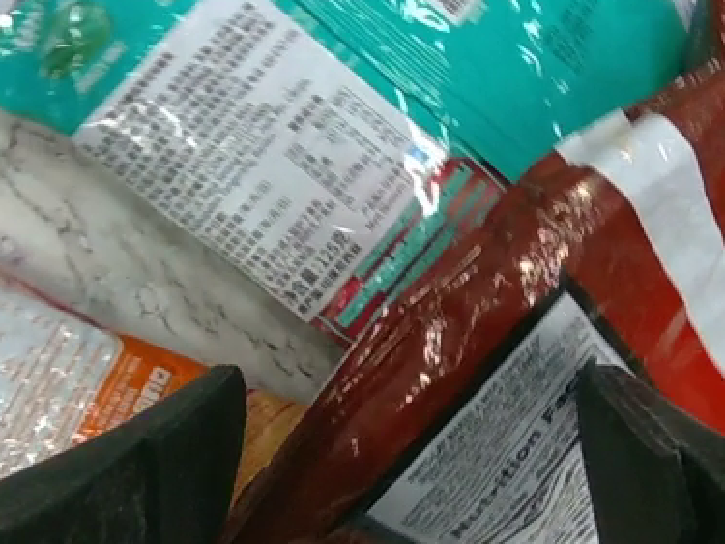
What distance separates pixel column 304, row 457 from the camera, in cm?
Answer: The camera is 12.4 cm from pixel column 304, row 457.
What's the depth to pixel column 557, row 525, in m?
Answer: I'd estimate 0.162 m.
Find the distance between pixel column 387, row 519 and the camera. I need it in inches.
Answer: Maybe 5.1 in.
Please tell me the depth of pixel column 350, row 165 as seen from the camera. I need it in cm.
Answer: The depth is 16.4 cm.
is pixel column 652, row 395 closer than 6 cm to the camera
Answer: no
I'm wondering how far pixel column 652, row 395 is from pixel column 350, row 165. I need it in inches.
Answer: Somewhere around 3.1 in.
